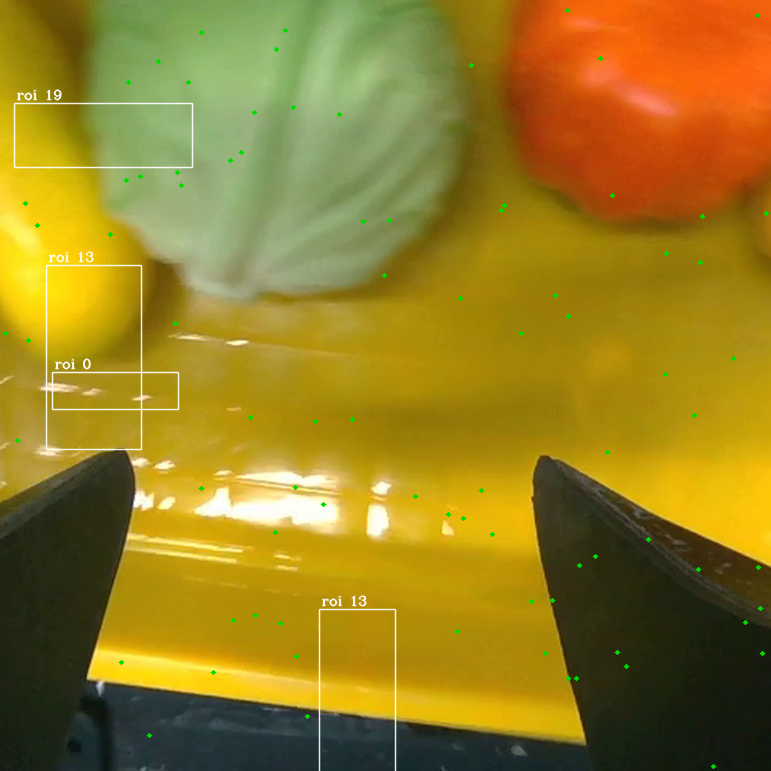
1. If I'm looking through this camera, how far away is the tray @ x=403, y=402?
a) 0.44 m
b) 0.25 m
b) 0.25 m
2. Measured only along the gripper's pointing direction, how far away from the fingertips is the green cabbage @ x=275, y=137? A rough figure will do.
0.06 m.
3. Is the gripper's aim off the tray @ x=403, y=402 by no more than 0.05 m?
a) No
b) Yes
a) No
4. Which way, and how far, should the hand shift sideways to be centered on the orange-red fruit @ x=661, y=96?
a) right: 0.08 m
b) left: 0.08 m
a) right: 0.08 m
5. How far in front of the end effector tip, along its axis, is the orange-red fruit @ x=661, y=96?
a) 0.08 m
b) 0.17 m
a) 0.08 m
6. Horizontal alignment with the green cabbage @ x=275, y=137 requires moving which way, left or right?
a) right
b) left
b) left
